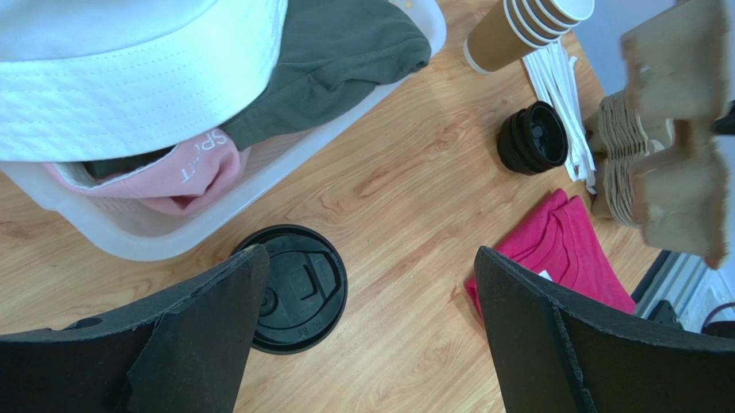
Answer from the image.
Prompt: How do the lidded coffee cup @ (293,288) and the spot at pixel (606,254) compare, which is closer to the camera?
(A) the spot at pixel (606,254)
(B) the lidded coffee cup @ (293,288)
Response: (B) the lidded coffee cup @ (293,288)

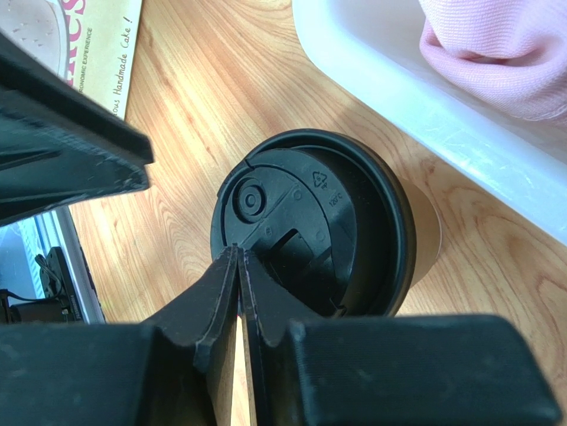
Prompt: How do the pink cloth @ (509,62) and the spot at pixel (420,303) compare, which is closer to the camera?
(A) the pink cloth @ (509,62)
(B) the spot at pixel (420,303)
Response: (A) the pink cloth @ (509,62)

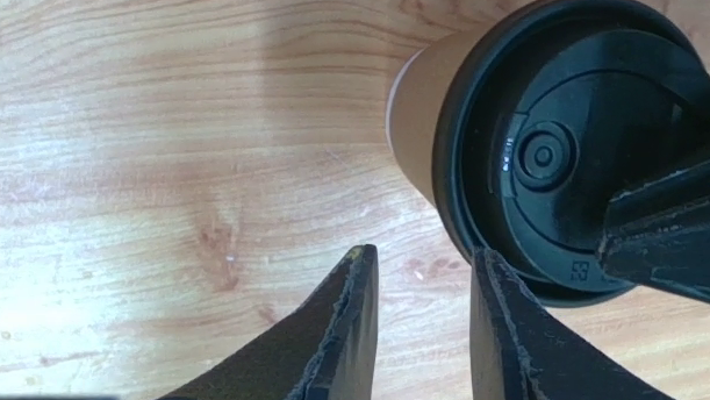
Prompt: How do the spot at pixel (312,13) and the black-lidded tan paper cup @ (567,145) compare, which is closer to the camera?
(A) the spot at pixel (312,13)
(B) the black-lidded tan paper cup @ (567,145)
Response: (B) the black-lidded tan paper cup @ (567,145)

